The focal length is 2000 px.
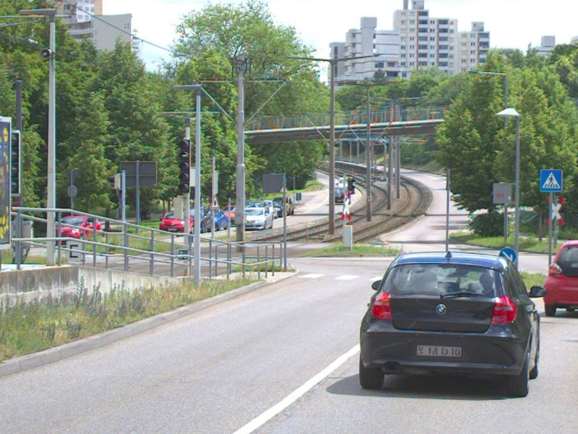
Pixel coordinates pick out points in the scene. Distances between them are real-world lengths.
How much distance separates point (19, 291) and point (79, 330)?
2.59m

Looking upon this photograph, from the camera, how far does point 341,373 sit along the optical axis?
22.4 metres

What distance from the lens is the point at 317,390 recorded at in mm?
20159

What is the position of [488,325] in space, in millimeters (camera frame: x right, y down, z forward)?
(1913, 1037, 19219)

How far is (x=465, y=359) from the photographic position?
19.1 metres

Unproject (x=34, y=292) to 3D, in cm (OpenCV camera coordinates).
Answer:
(-365, 107, 2870)

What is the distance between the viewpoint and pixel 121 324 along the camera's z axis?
90.9 feet

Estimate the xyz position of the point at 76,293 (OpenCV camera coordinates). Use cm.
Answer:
(-329, 117, 3118)

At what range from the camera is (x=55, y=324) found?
91.0ft

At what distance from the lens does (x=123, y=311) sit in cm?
2783

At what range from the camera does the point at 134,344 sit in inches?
1039

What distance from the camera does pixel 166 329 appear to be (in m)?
29.4

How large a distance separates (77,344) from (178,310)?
7.67 metres

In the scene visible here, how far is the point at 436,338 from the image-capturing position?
19164 millimetres

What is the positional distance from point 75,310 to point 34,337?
6.09 metres
